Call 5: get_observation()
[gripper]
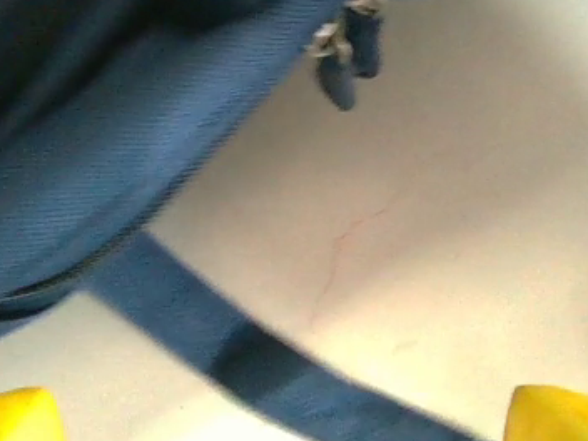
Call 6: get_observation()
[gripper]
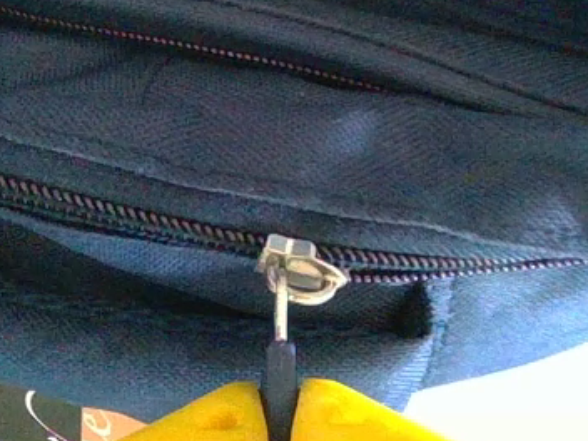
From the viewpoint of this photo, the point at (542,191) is 4.3 inches away.
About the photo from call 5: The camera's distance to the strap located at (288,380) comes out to 8.5 inches.
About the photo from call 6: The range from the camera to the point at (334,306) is 4.9 inches.
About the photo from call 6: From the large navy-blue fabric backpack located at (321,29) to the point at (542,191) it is 1.9 inches.
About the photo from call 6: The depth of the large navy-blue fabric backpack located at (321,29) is 4.6 inches.
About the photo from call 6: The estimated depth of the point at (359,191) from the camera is 4.2 inches.
